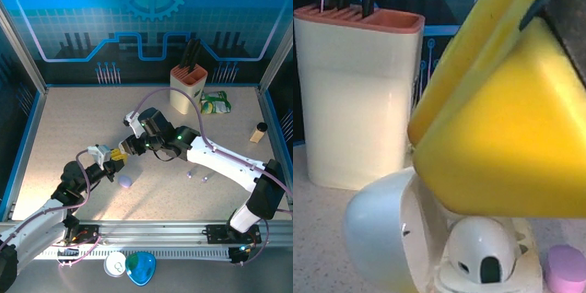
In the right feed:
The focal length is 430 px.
The surface at (455, 10) is how far from the white earbud @ (481, 248)? Use meters. Leave out the unit. 0.802
the depth at the white earbud @ (481, 248)? Use meters. Leave out the unit. 0.074
What's the camera's distance to the surface at (455, 10)? Use meters. Leave out the unit. 0.828
Depth of the surface at (337, 223) from the viewer? Use meters. Leave out the unit. 0.476
Which one's nearer, the surface at (381, 83) or the surface at (472, 203)? surface at (472, 203)
If I'm looking through this camera, how far away is the surface at (528, 271)? Use meters. Leave out the unit. 0.076
